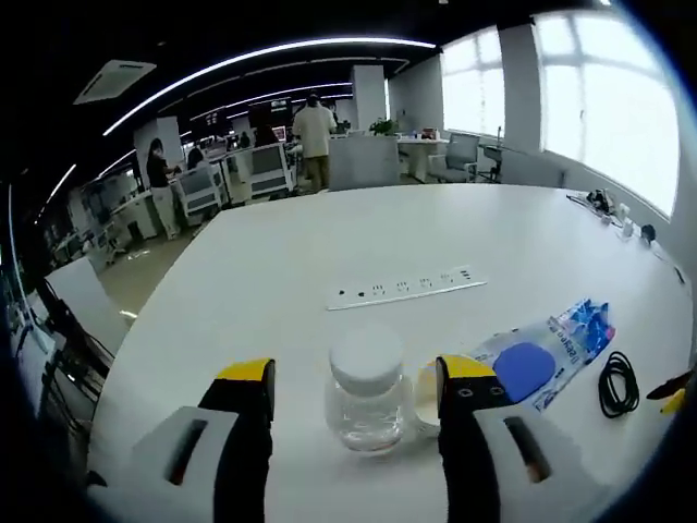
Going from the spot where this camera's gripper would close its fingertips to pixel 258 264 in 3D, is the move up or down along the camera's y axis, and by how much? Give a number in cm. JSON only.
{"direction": "up", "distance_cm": 3.8}

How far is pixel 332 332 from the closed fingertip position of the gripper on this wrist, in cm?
20.1

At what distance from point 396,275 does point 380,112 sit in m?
5.860

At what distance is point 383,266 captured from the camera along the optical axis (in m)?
0.440

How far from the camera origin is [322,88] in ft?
15.520

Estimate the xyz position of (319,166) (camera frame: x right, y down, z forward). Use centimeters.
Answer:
(-42.7, -109.1, 253.7)

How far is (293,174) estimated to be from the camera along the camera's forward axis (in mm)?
2433

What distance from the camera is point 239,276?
445mm

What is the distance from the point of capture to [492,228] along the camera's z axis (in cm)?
54.3

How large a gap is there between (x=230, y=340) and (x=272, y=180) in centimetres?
226.3

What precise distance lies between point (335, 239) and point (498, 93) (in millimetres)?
3394

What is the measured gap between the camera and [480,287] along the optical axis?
1.196ft

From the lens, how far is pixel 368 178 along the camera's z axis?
1433mm

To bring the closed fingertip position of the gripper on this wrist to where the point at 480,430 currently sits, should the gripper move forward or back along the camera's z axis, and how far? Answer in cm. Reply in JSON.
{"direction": "back", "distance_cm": 7.7}

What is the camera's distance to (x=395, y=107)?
5521mm

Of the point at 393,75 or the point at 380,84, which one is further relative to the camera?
the point at 393,75

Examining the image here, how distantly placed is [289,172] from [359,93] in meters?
4.032

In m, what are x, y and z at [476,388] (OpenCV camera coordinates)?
(0.047, 0.051, 0.071)

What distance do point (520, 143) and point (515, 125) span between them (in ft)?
0.777

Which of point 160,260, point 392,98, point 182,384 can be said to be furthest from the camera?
point 392,98

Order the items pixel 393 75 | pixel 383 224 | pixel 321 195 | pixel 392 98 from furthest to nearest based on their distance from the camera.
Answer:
pixel 392 98 > pixel 393 75 > pixel 321 195 > pixel 383 224

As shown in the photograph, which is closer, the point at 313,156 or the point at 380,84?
the point at 313,156

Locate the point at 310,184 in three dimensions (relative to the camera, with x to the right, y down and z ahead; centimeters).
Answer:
(-57.7, -95.1, 281.2)

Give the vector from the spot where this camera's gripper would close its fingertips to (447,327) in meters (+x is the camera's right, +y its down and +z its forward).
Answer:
(0.134, 0.049, 0.179)

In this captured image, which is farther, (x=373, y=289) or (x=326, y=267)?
(x=326, y=267)

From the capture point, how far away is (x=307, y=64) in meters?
3.852

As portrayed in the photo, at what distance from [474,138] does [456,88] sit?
162.1cm
